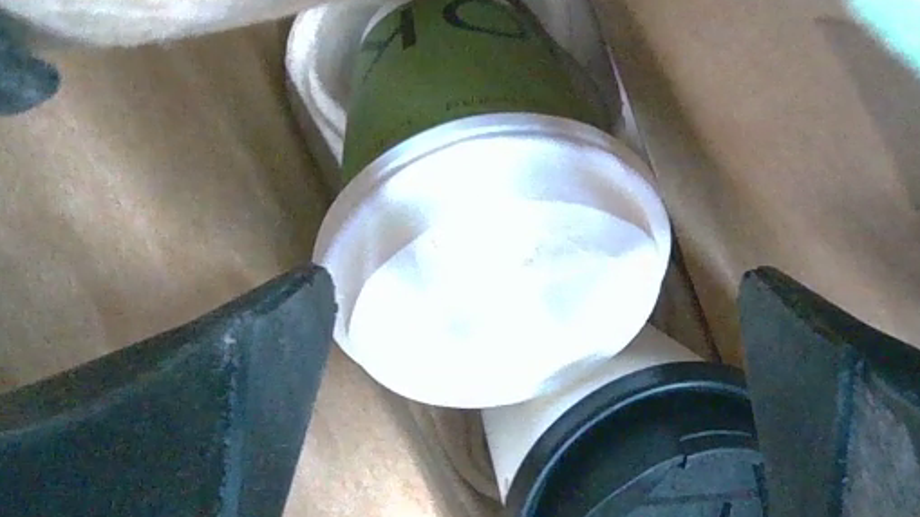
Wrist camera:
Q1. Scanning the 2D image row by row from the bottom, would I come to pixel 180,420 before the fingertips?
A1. Yes.

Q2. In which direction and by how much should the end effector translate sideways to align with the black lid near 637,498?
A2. Right by 2.4 centimetres.

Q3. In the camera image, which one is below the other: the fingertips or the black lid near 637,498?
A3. The black lid near 637,498.

